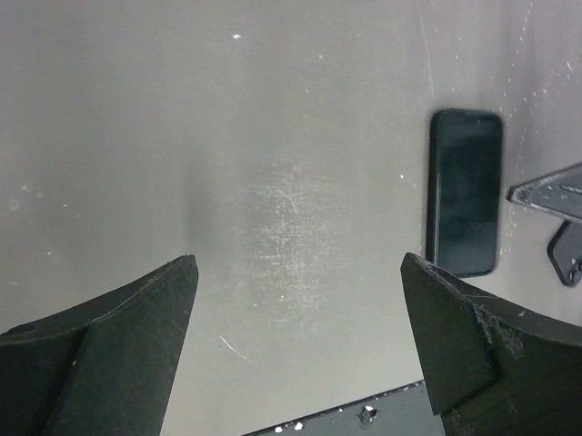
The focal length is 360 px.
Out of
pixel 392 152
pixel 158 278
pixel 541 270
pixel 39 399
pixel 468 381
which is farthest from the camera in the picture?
pixel 541 270

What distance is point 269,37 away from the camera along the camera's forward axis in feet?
0.80

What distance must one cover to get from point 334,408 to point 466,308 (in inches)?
9.61

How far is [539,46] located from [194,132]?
0.36 metres

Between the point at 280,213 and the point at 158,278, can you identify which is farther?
the point at 280,213

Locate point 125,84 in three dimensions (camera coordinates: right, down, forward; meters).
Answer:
(-0.102, -0.080, 0.211)

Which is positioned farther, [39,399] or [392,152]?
[392,152]

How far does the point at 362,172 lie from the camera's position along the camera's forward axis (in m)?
0.28

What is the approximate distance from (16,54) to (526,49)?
0.42 m

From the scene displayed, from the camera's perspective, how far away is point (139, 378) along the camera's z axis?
9.7cm

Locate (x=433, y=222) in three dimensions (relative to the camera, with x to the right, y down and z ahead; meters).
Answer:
(0.121, 0.004, 0.311)

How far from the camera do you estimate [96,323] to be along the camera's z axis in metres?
0.08

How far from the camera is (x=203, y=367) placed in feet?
0.81

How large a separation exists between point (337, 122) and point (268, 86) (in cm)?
6.0

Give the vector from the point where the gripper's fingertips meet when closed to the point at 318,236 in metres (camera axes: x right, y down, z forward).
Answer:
(0.017, -0.005, 0.125)

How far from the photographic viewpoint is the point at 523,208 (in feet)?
1.22

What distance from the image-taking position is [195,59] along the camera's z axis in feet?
0.74

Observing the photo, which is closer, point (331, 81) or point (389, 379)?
point (331, 81)

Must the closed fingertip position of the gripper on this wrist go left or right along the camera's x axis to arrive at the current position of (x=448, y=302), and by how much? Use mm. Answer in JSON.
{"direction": "right", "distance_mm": 43}

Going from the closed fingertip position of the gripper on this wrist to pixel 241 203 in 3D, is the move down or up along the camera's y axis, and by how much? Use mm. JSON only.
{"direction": "up", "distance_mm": 30}

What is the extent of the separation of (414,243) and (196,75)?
0.726 ft

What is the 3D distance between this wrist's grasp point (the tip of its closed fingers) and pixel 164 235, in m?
0.12

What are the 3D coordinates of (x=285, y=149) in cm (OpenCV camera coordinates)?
(-0.7, -5.0, 25.7)

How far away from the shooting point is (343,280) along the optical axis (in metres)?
0.29

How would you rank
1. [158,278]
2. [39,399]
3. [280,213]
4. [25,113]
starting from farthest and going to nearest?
[280,213]
[25,113]
[158,278]
[39,399]

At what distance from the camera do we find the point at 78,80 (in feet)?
0.66

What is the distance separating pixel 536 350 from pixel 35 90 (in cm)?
24.7
